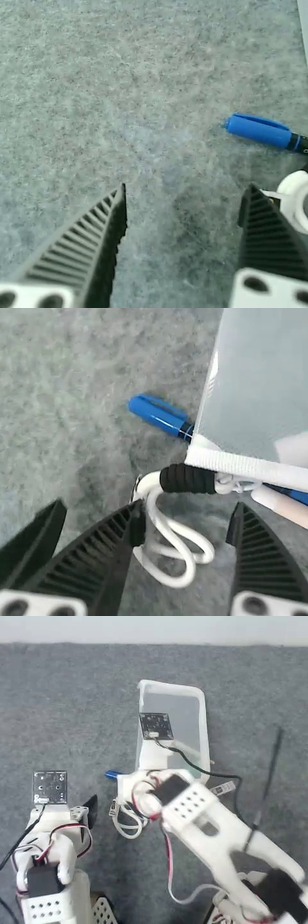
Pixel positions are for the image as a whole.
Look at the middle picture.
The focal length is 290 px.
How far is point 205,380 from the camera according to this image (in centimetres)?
18.6

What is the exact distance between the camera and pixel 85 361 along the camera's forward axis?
0.726ft

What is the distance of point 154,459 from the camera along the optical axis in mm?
197

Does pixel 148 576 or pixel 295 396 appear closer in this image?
pixel 295 396

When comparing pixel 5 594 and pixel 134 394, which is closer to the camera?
pixel 5 594

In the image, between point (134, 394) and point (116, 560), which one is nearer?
point (116, 560)

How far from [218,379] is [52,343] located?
138mm

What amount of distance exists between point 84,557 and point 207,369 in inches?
5.55

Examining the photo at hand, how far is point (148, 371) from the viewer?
202 mm

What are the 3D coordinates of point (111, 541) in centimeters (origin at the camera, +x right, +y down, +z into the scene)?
(-1.5, 2.9, 10.6)

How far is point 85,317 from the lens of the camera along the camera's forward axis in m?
0.224

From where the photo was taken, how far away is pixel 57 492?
22.4 centimetres

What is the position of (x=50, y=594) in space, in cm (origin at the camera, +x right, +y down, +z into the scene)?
(-2.8, 3.6, 7.9)

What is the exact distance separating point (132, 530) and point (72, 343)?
17.0 centimetres

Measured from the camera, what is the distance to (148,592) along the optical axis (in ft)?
0.646

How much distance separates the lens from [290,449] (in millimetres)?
160

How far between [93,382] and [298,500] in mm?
160
